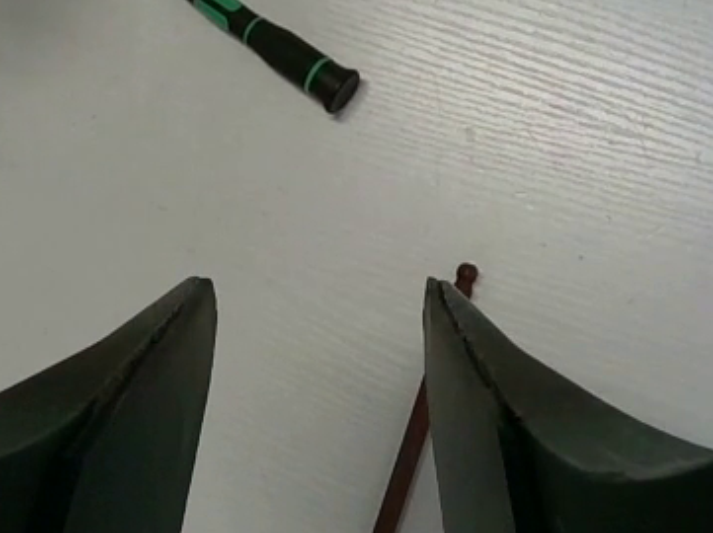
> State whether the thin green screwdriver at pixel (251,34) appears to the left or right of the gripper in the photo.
left
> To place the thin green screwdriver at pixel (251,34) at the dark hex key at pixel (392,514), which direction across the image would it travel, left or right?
right
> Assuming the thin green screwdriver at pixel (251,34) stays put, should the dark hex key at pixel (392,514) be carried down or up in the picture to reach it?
up
